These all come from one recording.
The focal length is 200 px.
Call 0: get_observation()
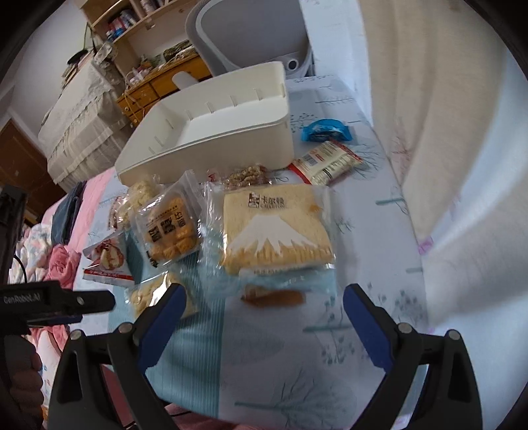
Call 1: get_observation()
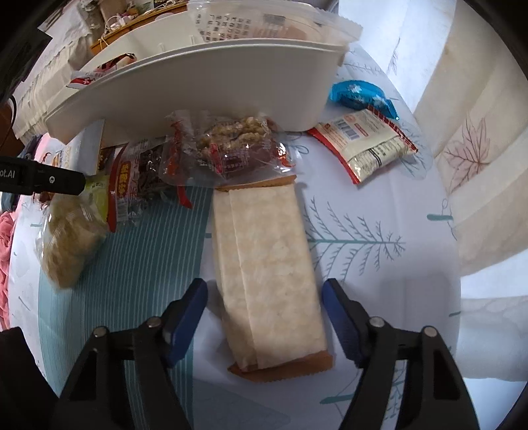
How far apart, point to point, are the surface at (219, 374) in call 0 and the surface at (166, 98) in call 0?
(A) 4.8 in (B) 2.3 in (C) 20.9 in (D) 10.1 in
C
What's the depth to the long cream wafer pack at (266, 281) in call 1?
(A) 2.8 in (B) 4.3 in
B
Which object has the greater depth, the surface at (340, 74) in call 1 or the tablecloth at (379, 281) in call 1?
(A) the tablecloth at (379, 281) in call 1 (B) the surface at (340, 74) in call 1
B
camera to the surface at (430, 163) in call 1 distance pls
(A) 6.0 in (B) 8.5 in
A
